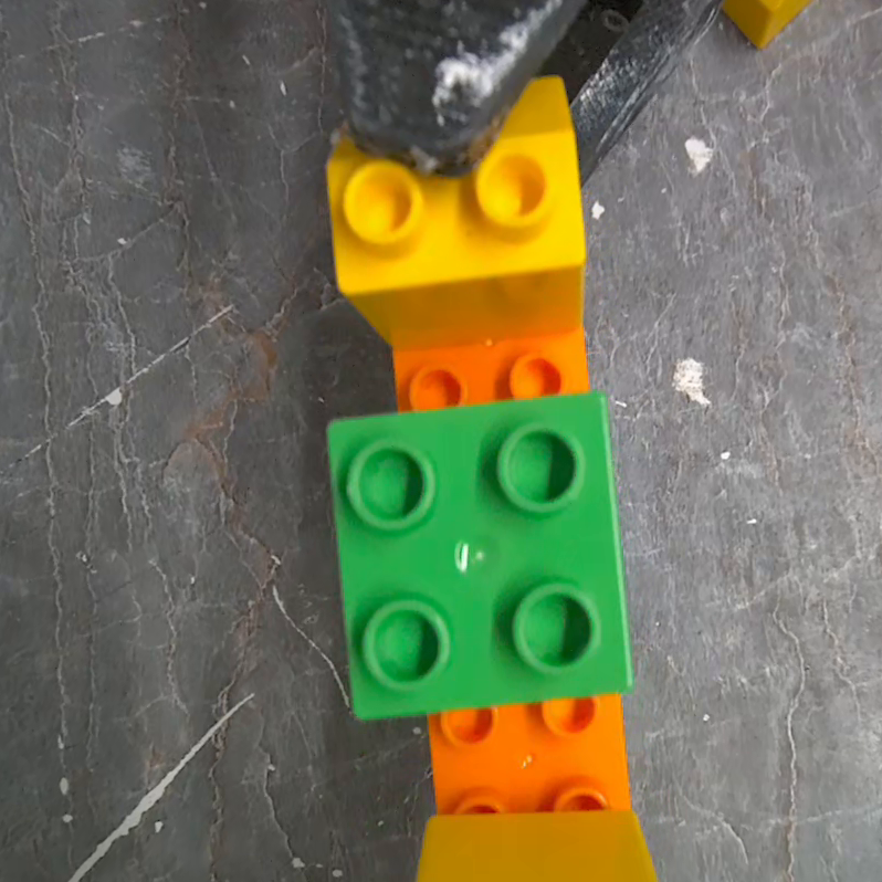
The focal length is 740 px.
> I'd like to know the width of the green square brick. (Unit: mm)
35 millimetres
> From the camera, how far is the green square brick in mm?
94 millimetres
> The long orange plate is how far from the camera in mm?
110 millimetres
